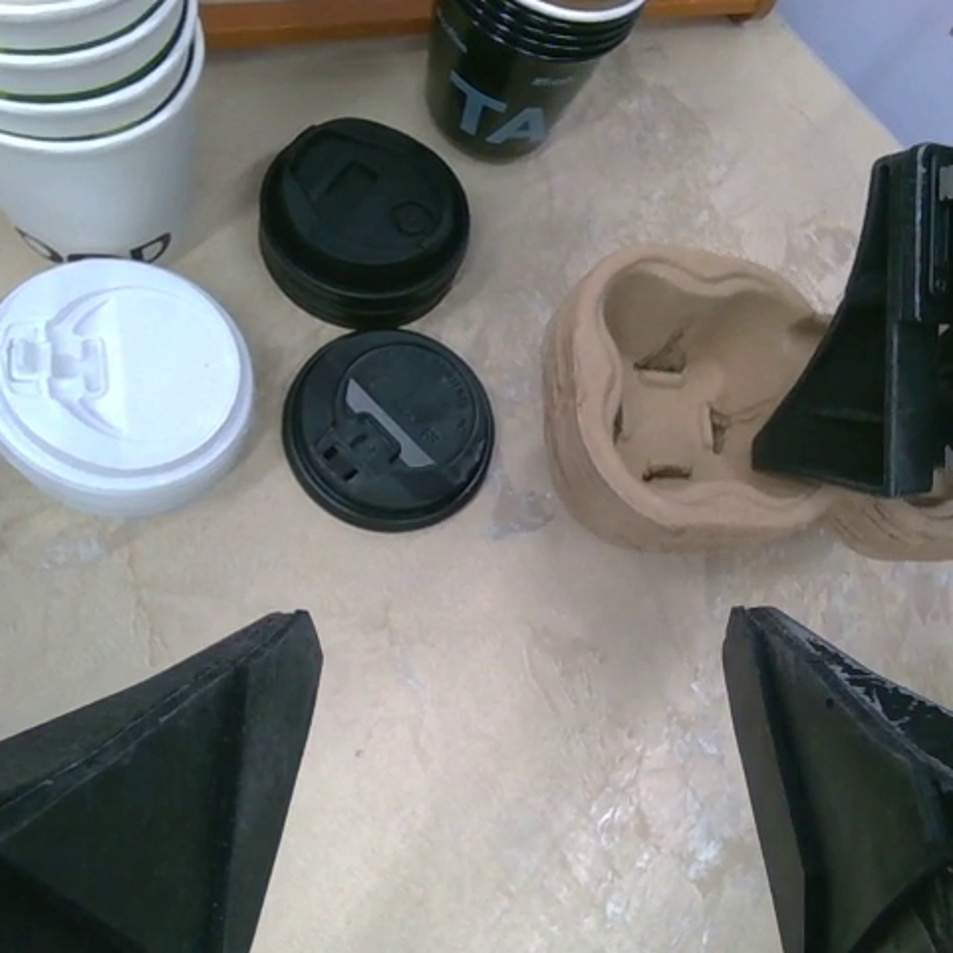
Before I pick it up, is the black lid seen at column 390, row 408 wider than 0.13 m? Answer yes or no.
no

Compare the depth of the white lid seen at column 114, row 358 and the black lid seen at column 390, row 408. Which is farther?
It would be the black lid.

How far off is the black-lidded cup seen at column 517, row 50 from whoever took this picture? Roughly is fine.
It's about 0.34 m away.

